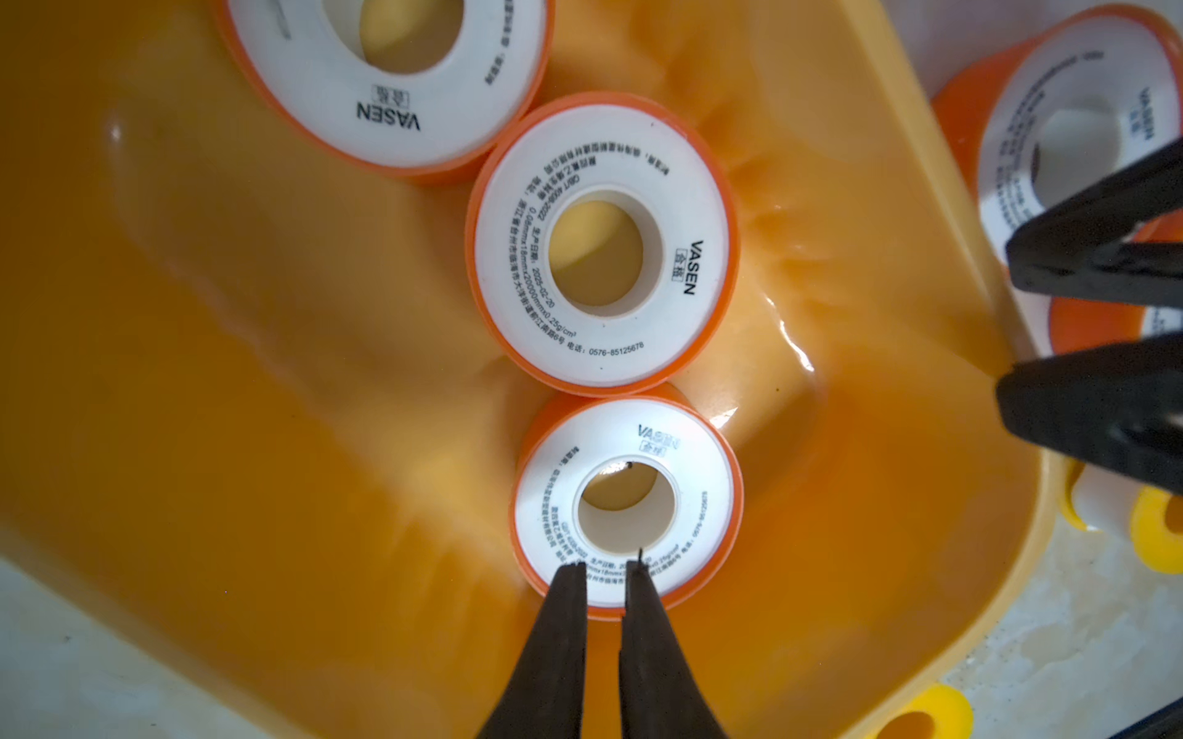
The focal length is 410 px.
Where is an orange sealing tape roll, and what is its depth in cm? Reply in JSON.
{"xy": [589, 440], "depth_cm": 11.8}
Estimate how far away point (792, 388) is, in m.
0.142
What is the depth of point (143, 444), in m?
0.087
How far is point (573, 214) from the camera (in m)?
0.123
